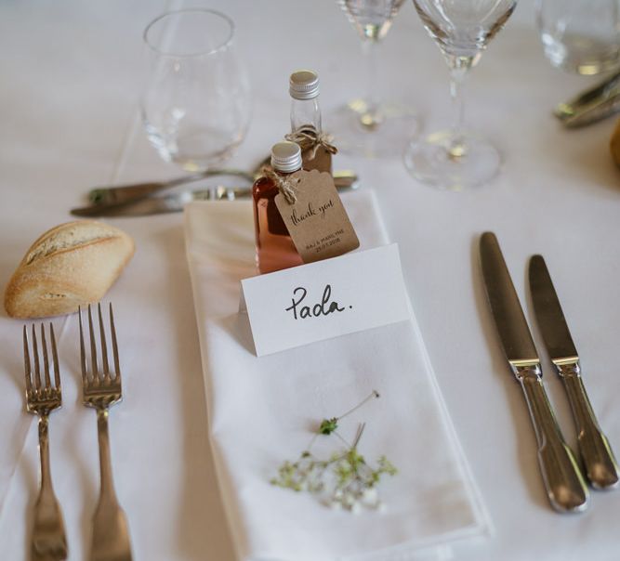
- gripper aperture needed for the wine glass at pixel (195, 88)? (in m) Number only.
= 0.082
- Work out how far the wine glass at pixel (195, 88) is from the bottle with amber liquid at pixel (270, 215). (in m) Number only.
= 0.213
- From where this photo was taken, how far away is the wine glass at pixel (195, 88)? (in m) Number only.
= 0.890
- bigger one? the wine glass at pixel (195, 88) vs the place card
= wine glass
